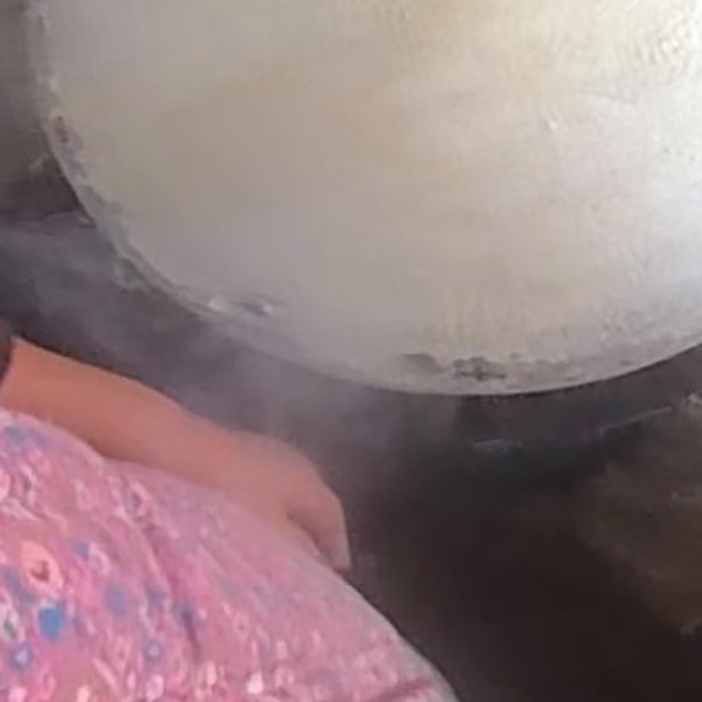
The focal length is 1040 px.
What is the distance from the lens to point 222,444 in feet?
1.739

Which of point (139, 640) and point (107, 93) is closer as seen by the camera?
point (139, 640)

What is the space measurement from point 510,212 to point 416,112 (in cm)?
9.4

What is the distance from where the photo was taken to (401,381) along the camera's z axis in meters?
0.647

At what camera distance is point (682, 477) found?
1.182 metres

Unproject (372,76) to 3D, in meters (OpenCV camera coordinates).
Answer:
(0.015, -0.187, 0.694)

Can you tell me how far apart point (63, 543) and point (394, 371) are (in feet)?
1.206

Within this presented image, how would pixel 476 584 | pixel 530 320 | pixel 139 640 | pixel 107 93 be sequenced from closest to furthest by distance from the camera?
pixel 139 640 < pixel 530 320 < pixel 107 93 < pixel 476 584

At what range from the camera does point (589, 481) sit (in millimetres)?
1206

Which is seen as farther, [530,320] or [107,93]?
[107,93]

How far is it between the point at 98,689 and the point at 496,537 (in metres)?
0.981

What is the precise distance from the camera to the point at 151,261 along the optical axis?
27.15 inches

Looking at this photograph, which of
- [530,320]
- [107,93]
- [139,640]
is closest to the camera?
[139,640]

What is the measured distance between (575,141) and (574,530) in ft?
2.137

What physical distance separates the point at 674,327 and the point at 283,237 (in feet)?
0.840

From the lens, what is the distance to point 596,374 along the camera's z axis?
0.638m

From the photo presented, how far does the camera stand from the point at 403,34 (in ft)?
2.296

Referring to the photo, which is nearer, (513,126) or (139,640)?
(139,640)

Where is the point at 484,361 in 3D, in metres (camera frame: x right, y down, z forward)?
(0.084, 0.006, 0.641)

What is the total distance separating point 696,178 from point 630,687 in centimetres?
75.3

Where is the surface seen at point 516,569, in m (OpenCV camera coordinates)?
(0.194, 0.248, 1.217)

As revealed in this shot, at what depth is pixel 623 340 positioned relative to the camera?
2.094 feet

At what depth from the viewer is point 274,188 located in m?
0.684
